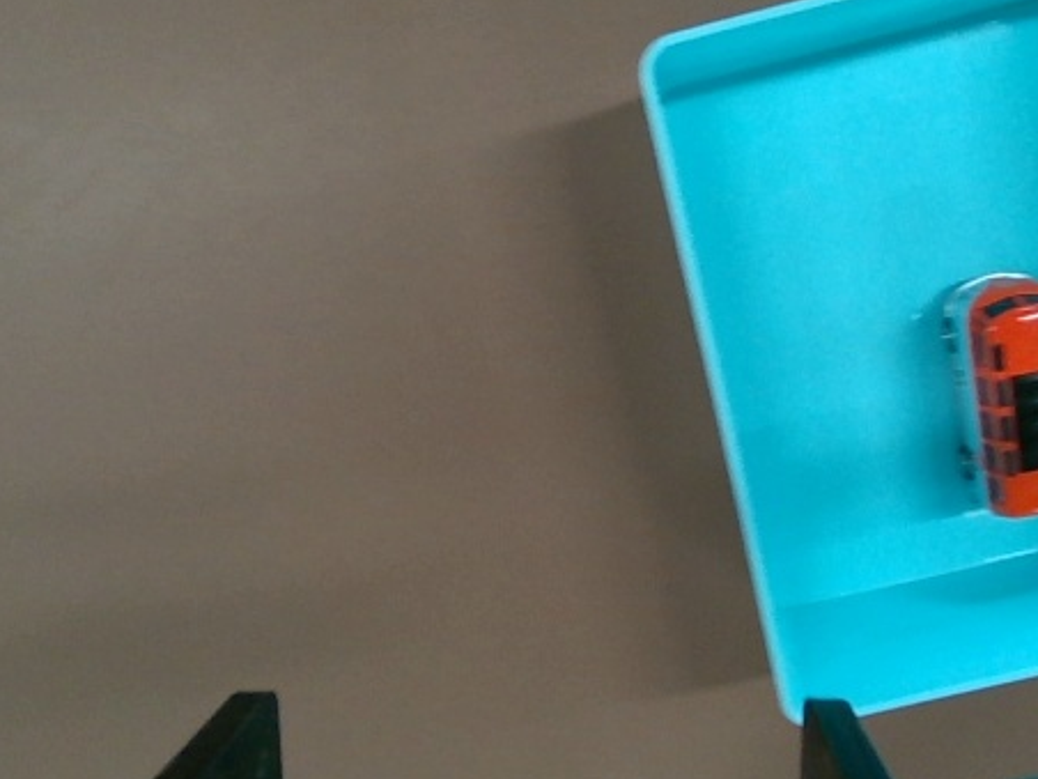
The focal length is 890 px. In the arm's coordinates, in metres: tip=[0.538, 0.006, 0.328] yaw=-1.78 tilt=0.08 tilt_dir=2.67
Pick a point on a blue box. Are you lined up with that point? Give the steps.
Blue box: at (1032, 106)
Going straight down, the gripper lands at: (593, 385)
Error right in the image ≈ 0.228 m
Error up in the image ≈ 0.144 m
Image right, in the arm's axes = (cos(yaw), sin(yaw)) = (cos(-1.78), sin(-1.78)) = (-0.208, -0.978)
Image up, in the arm's axes = (-sin(yaw), cos(yaw)) = (0.978, -0.208)
Move = error right × image right + error up × image up = 0.228 × (-0.208, -0.978) + 0.144 × (0.978, -0.208) = (0.093, -0.253) m
Goal = tip + move = (0.538, 0.006) + (0.093, -0.253) = (0.631, -0.247) m
Distance to move = √(0.093² + (-0.253)²) = 0.270 m
Lined up (within 0.02 m)? 0.270 ≥ 0.02, so no
